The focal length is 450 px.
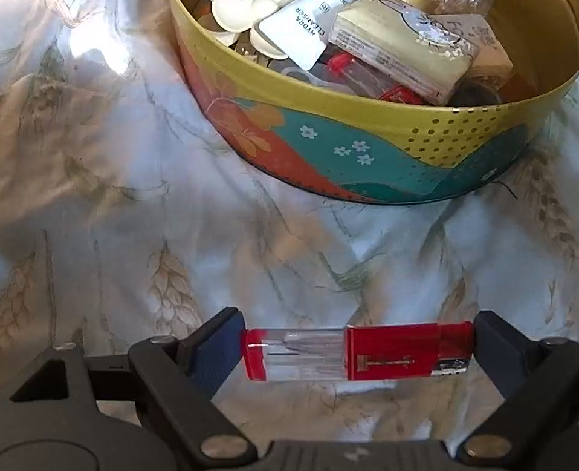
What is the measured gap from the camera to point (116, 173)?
22.8cm

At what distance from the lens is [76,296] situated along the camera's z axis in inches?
8.04

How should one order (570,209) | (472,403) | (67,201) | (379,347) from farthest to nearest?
(570,209) > (67,201) > (472,403) > (379,347)

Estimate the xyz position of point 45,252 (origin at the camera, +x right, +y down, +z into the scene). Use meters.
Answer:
(-0.127, 0.010, 0.208)

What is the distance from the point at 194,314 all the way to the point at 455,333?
12.3 centimetres

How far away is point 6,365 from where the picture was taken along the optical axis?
0.181m

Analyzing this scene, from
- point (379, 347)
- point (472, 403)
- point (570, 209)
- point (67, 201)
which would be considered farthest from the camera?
point (570, 209)

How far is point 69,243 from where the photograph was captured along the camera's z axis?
21.1 cm

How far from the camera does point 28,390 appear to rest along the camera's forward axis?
0.264 feet

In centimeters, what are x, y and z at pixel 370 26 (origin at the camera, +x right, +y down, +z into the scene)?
(4.0, -11.0, 21.5)

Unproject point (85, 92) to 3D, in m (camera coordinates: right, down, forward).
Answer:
(-0.130, -0.085, 0.250)

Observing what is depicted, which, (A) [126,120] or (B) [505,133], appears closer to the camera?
(B) [505,133]

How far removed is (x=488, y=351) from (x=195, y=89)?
8.14 inches

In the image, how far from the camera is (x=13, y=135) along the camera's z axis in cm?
22.9

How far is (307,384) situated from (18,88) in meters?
0.250

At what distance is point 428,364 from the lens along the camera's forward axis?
13.8 centimetres

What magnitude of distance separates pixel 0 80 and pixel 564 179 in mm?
383

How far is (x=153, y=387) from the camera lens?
8.2cm

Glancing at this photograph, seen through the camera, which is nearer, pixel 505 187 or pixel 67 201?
pixel 67 201

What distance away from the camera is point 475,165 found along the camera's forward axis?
8.57 inches

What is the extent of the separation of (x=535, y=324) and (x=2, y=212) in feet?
0.952

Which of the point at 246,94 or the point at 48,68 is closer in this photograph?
the point at 246,94

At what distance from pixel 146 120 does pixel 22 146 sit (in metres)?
0.079
